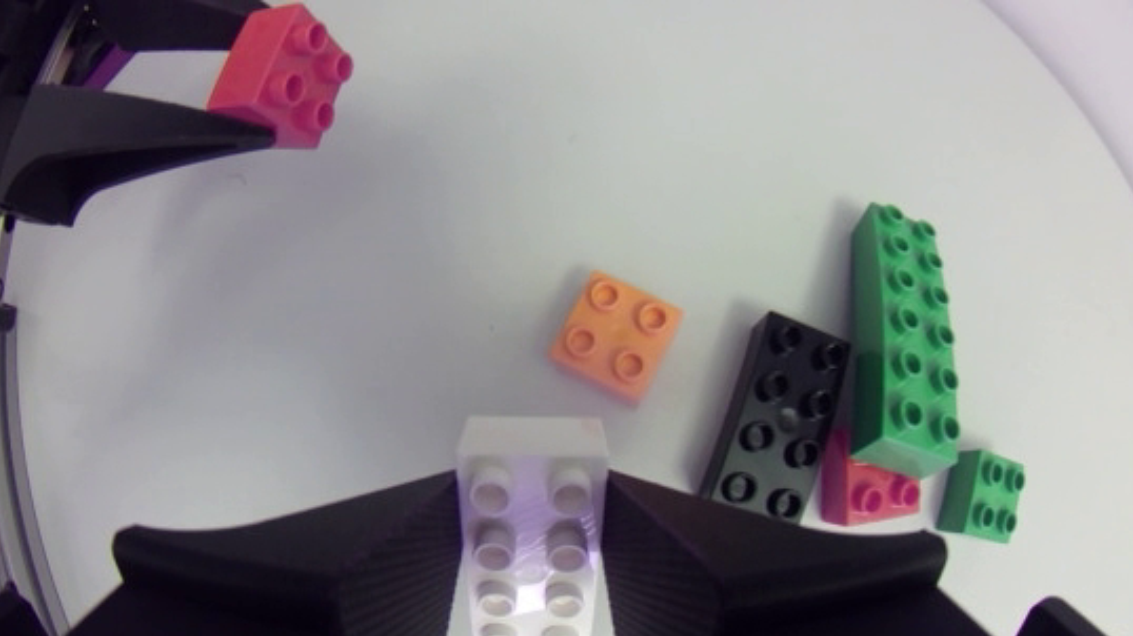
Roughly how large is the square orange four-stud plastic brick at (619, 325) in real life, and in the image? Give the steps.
Actual span ≈ 3.1 cm
Opposite edges: (593, 380), (638, 289)
Span in the image = sqrt((638 - 593)^2 + (380 - 289)^2) = 102 px
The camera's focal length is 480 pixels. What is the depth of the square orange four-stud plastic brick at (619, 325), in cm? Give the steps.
Depth = focal length * actual span / span in the image = 480 * 3.1 / 102 = 14.6 cm
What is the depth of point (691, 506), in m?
0.07
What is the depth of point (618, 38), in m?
0.19
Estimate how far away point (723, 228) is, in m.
0.17
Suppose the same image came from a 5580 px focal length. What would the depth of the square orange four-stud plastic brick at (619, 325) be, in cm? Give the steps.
Depth = focal length * actual span / span in the image = 5580 * 3.1 / 102 = 169.6 cm
